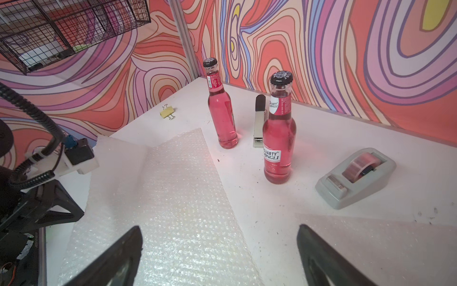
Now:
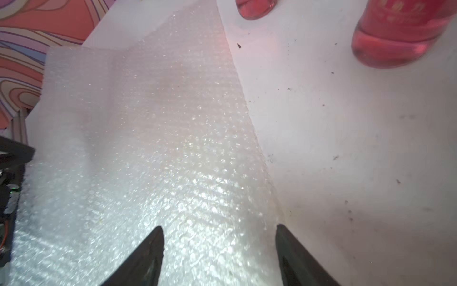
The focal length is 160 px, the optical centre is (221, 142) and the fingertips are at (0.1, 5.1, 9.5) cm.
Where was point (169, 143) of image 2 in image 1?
[178, 205]
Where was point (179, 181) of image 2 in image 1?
[186, 229]
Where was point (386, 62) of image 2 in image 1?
[275, 181]
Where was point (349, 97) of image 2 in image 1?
[263, 195]
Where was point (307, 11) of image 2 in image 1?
[250, 151]
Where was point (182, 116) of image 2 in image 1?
[186, 190]
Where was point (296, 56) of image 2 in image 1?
[243, 171]
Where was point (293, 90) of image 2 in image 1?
[241, 188]
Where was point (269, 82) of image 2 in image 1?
[231, 181]
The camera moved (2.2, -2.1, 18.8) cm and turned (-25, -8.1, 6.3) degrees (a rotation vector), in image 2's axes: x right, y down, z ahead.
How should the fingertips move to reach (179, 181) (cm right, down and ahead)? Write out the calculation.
In image 1: (186, 229)
Lens distortion: small, but non-square pixels can throw off triangulation
Estimated depth ≈ 18.5 cm
Right of the camera ≈ -4.9 cm
Down from the camera ≈ 4.2 cm
From the fingertips = (right, down, depth) - fingertips = (-4.9, 4.2, 18.5) - (0.1, 5.1, 9.5) = (-5.0, -0.9, 9.0) cm
Would the fingertips close on that exact spot? no
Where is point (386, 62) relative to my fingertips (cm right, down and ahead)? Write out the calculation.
In image 1: (275, 181)
Lens distortion: small
Without the rotation = (275, 181) rotated by (25, 8.1, -6.3) degrees = (302, 102)
Disparity in x = 302 - 386 = -84 px
Pixels from centre = 302 - 221 = 81 px
Depth = (focal length × move right - pixels from centre × move ahead) / disparity = (160 × 2.2 - 81 × 18.8) / (-84) = (352 - 1522.8) / (-84) = -1170.8 / (-84) = 13.9 cm
Right of the camera ≈ 14.4 cm
Down from the camera ≈ -6.5 cm
From the fingertips = (right, down, depth) - fingertips = (14.4, -6.5, 13.9) - (0.1, 5.1, 9.5) = (14.3, -11.6, 4.4) cm
Would the fingertips close on that exact spot? no
